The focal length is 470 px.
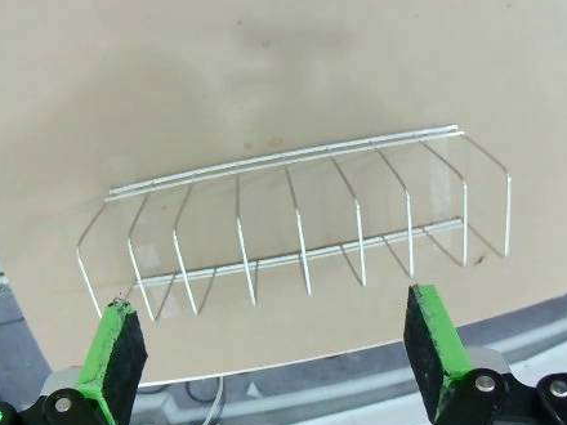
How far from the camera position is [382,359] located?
1.58 meters

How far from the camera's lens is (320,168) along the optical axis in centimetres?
38.2

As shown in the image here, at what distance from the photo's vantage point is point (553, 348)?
61.59 inches

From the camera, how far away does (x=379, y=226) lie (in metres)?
0.40

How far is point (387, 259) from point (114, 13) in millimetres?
313

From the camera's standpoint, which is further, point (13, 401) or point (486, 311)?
point (13, 401)

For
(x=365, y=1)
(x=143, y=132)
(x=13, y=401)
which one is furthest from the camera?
(x=13, y=401)

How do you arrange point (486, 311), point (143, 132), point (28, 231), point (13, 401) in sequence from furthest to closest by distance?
point (13, 401) > point (486, 311) > point (28, 231) > point (143, 132)

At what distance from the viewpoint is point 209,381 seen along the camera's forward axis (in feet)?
5.12

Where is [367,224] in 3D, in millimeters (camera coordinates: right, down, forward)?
(73, 11, 403)

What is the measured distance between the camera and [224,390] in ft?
5.19

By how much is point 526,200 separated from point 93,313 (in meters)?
0.43

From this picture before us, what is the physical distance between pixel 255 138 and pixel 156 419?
4.953 feet

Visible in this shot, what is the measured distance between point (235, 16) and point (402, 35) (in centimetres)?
13.2

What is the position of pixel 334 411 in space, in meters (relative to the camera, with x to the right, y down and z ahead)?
(0.182, 0.713, 1.575)

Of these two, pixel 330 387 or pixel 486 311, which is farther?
pixel 330 387

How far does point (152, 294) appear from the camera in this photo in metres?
0.42

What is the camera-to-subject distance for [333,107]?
36.5 centimetres

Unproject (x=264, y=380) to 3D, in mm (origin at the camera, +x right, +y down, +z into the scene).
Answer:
(-66, 592, 1583)

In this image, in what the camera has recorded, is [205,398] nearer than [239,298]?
No

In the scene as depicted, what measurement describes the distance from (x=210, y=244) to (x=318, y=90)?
0.518ft

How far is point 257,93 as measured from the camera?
35.8 cm

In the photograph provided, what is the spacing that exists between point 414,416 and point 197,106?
1456 millimetres
